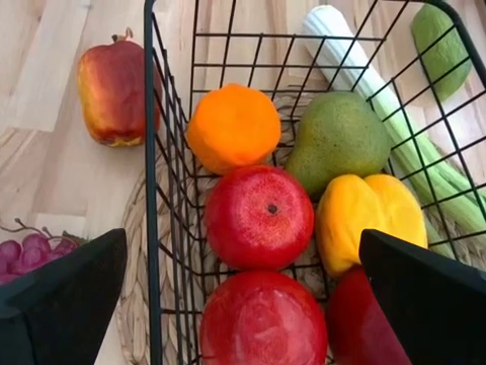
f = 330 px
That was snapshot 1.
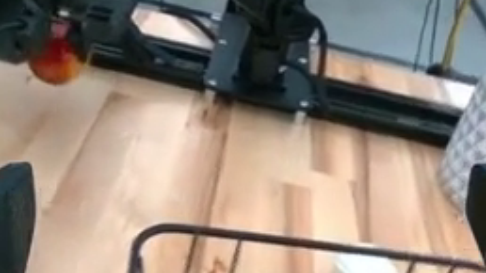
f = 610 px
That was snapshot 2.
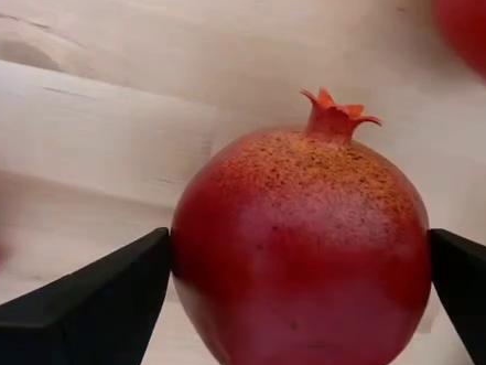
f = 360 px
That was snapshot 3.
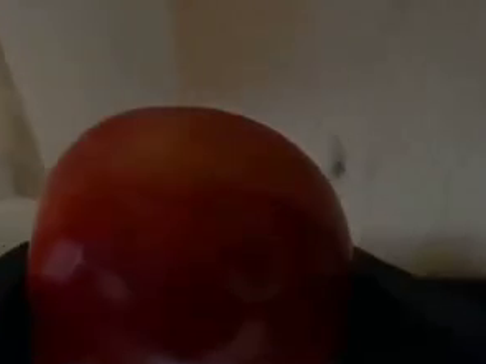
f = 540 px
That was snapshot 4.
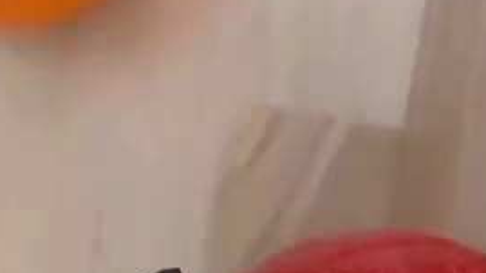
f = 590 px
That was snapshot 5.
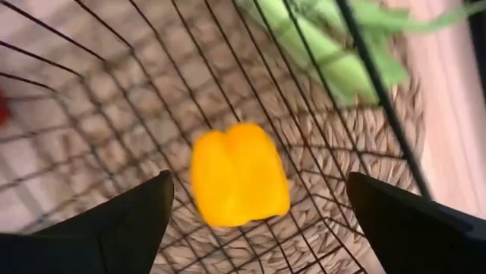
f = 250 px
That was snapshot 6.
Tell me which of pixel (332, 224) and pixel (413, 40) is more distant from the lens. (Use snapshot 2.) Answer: Pixel (413, 40), it's more distant.
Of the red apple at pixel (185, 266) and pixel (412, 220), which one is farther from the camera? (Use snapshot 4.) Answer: Pixel (412, 220) lies farther out.
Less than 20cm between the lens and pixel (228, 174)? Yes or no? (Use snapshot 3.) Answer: Yes.
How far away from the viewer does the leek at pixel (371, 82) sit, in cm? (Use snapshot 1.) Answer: It's roughly 31.9cm from the lens.
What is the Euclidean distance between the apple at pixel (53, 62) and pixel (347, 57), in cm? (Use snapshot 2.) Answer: Around 45.0cm, point to point.
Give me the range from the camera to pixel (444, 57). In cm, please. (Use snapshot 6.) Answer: Approximately 25.5cm.
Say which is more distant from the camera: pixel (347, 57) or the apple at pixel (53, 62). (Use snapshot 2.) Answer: Pixel (347, 57) is farther.
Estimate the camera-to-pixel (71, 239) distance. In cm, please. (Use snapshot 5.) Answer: It's roughly 16.3cm from the lens.
